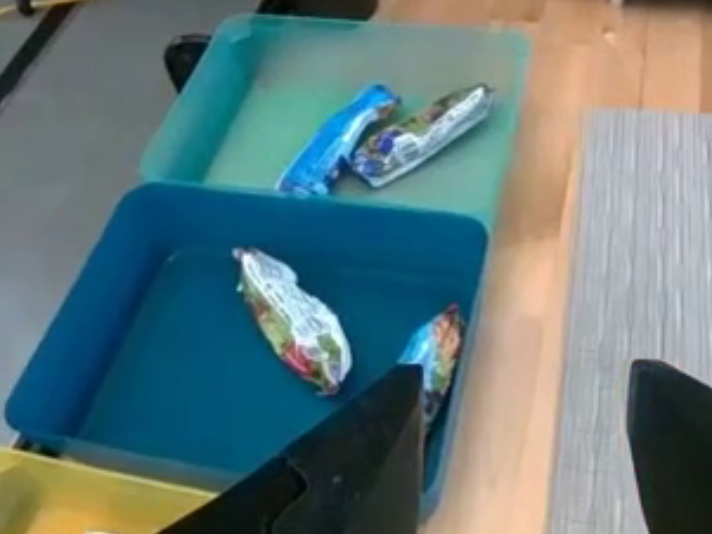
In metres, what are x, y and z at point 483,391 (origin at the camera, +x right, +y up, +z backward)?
(0.082, -0.079, -0.483)

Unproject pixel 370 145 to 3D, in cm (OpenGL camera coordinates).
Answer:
(1.3, 9.5, -60.0)

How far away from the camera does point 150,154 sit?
565 mm

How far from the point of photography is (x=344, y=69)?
2.146 feet

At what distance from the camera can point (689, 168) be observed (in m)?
0.554

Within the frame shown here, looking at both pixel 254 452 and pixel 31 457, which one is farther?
pixel 254 452

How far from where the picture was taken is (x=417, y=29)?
23.87 inches

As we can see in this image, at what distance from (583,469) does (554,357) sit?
0.251 feet

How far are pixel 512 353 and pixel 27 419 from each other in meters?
0.296

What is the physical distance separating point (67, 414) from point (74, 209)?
149.3cm

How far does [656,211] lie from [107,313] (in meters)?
0.390

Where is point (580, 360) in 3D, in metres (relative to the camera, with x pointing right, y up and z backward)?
(0.145, -0.060, -0.480)

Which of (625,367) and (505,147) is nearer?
(625,367)

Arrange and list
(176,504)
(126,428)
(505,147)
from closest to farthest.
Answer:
(176,504)
(126,428)
(505,147)

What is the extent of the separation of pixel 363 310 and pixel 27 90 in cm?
197.3

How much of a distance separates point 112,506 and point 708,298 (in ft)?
1.287

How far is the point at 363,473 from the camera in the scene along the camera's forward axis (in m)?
0.071

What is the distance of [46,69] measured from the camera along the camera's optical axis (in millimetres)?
2251

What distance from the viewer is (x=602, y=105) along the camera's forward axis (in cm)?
61.0

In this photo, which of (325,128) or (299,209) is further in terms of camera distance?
(325,128)

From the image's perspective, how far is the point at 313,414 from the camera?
0.492 meters

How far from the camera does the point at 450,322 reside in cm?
48.1

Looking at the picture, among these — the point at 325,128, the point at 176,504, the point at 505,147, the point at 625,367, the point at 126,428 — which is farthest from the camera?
the point at 325,128
